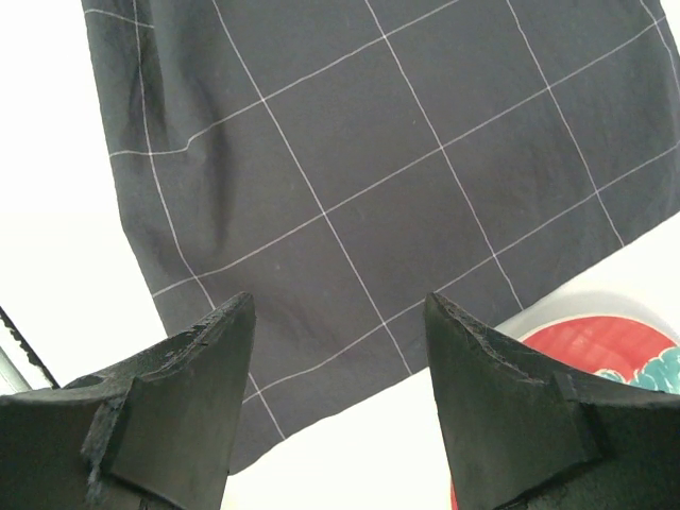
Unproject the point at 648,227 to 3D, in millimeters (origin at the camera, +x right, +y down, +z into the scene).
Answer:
(240, -21, 323)

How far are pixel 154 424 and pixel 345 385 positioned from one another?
0.754 ft

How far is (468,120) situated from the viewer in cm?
29.8

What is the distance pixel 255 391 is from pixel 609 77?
35.0 centimetres

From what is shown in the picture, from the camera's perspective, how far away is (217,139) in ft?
0.90

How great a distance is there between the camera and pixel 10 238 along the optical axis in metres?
0.26

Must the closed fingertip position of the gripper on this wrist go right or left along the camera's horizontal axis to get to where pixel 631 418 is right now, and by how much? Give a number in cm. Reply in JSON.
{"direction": "right", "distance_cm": 3.3}

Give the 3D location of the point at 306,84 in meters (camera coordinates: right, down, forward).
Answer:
(-0.025, -0.116, 0.281)

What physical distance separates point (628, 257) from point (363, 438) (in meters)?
0.25

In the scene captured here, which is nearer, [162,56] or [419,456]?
[162,56]

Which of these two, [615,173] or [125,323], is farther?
[615,173]

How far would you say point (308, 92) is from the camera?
281mm

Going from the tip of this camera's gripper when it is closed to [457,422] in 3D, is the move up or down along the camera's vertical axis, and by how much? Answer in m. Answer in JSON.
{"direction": "down", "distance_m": 0.027}

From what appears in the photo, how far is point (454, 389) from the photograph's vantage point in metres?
0.11

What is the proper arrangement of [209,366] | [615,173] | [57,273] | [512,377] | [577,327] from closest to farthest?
[512,377], [209,366], [57,273], [577,327], [615,173]

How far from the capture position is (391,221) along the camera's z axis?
0.29 m

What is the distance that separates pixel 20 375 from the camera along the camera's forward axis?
0.847 feet

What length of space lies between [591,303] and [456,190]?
139 millimetres

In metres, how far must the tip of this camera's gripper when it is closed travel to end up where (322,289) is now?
0.14

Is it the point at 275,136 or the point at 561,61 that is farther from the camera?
the point at 561,61

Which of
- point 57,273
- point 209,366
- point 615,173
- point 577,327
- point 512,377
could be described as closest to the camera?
point 512,377

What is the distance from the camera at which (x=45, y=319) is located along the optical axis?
260mm

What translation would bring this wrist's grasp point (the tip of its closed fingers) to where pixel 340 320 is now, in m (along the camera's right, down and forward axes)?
(0.000, 0.028, 0.137)

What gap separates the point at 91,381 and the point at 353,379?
22.9 centimetres

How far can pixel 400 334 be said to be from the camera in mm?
293

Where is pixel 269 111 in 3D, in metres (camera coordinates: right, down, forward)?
(-0.050, -0.097, 0.278)

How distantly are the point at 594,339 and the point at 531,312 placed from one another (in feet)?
0.15
